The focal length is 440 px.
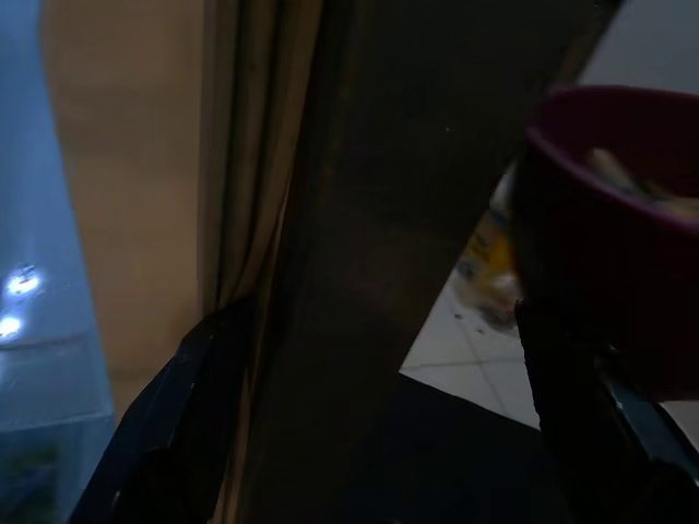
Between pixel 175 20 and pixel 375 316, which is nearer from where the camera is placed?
pixel 175 20

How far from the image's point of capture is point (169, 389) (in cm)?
7.2

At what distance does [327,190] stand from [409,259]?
2.0 cm

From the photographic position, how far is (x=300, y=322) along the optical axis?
3.93 inches

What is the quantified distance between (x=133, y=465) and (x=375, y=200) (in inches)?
2.30

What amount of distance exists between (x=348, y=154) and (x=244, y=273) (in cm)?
3.3

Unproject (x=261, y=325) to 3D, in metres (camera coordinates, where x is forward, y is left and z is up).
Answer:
(0.096, 0.020, -0.014)

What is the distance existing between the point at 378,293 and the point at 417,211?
1.8 centimetres

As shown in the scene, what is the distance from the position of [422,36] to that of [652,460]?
0.224 feet

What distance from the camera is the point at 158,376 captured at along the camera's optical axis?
2.91 inches

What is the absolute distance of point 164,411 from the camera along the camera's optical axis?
6.8cm

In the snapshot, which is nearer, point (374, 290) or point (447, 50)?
point (447, 50)

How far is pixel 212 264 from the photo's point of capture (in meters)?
0.096

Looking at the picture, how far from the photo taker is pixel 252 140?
0.246ft

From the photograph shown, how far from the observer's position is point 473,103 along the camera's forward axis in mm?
73

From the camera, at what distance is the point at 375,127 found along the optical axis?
0.237ft

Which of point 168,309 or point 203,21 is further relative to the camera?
point 168,309

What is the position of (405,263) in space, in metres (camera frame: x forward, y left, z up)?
(0.079, -0.010, 0.000)

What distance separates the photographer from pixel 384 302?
90mm

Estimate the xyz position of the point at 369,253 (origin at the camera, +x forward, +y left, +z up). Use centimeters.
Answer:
(8.3, -0.3, 0.2)
